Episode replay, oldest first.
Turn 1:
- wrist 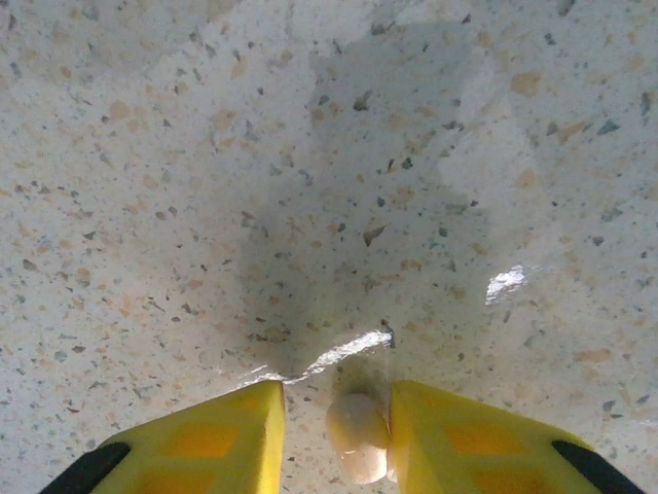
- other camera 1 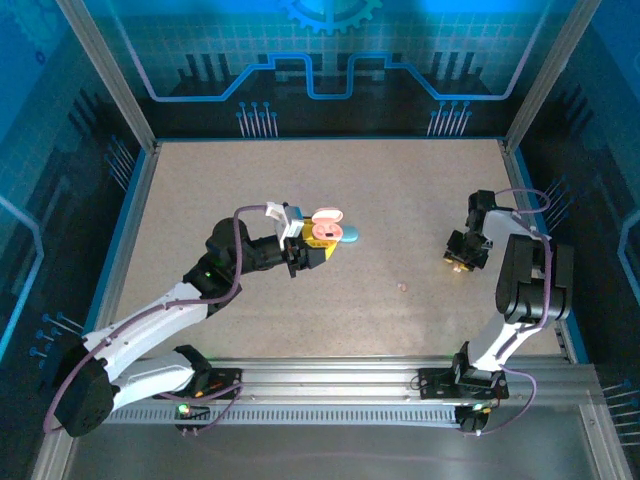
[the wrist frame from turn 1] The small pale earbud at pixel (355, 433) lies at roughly 91 millimetres from the camera.
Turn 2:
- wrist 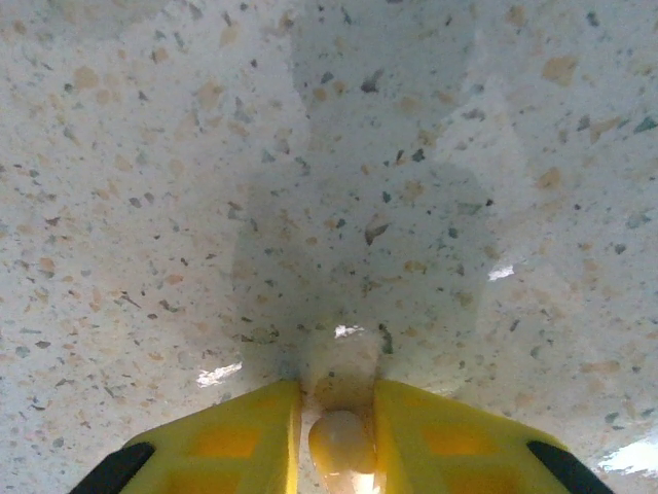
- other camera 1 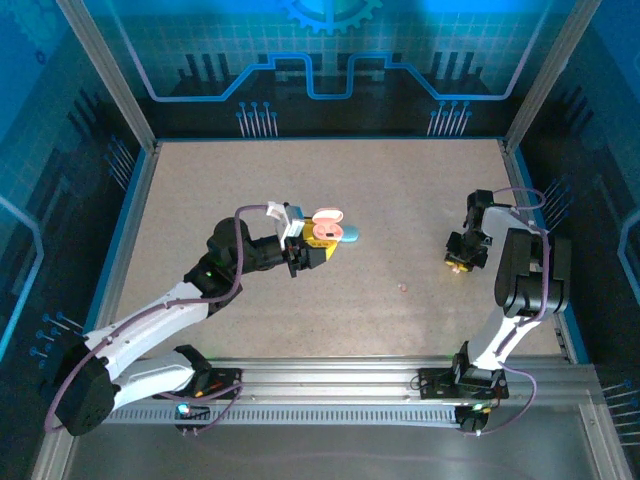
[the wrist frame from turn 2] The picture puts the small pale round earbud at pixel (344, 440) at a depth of 88 millimetres.
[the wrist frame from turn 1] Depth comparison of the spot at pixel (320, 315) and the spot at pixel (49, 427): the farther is the spot at pixel (49, 427).
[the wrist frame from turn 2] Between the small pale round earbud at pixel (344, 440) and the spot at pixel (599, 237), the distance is 65 millimetres.
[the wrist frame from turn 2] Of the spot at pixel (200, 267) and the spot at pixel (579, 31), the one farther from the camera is the spot at pixel (200, 267).
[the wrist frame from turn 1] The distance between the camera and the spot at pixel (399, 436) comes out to 81 millimetres.
